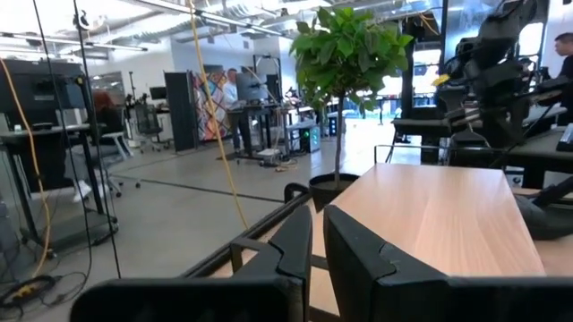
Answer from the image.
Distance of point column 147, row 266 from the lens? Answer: It's about 210 centimetres away.
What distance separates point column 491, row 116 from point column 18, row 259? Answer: That's roughly 325 centimetres.
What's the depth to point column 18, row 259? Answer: 233 centimetres or so.
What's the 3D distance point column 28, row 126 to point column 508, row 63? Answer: Approximately 269 centimetres.
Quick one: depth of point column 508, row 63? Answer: 49 centimetres, roughly.
